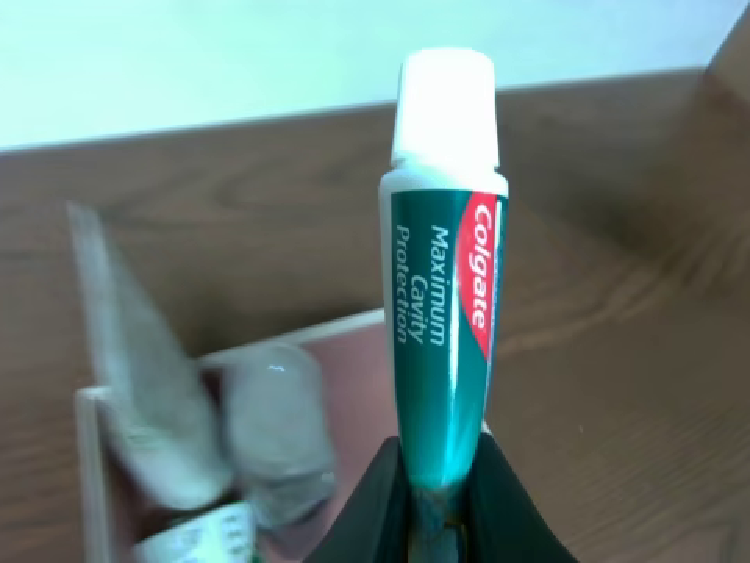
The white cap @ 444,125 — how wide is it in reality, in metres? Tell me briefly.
Measured across, the white cap @ 444,125 comes to 0.016m.
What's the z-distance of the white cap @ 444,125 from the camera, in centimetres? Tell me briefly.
The white cap @ 444,125 has a depth from the camera of 8.0cm.
